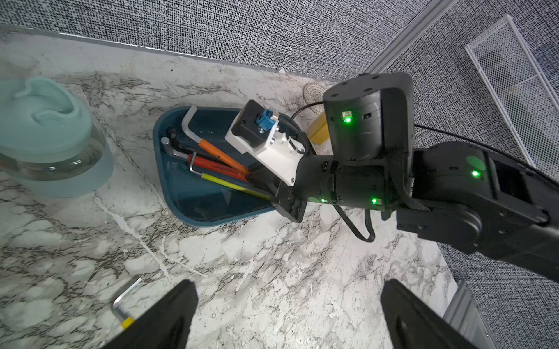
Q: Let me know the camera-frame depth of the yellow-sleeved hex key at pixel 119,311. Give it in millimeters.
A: 214
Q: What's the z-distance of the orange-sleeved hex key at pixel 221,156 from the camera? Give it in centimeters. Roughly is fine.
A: 26
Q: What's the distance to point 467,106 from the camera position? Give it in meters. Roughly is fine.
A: 0.55
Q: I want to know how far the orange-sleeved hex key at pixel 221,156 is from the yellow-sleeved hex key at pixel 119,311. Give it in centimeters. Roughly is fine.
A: 20
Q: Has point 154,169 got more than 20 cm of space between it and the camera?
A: yes
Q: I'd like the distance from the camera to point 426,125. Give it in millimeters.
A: 625
